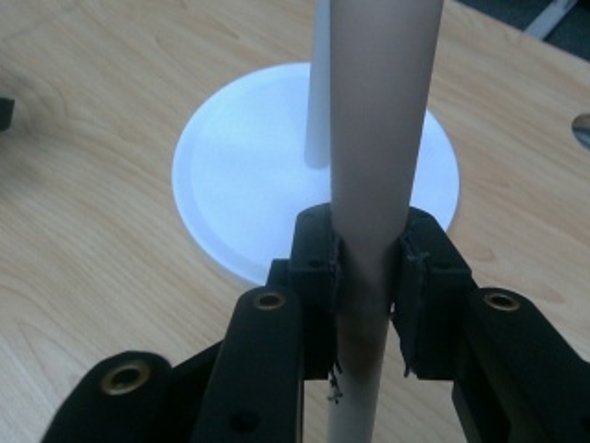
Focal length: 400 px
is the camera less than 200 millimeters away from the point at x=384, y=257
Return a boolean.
true
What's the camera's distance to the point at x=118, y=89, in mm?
349 millimeters
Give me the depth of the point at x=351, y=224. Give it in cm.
8.1 centimeters
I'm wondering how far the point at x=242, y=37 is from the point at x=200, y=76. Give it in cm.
6.3 centimeters
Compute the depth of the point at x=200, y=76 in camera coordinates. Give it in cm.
35.7 centimeters
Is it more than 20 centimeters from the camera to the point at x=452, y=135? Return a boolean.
true
